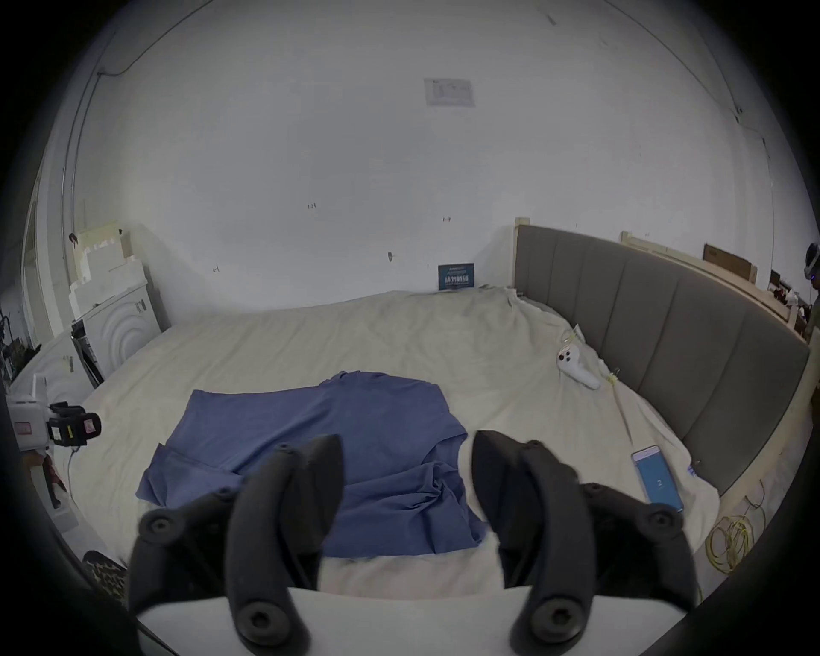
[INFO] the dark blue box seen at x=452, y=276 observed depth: 116 cm.
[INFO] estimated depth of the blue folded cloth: 31 cm.
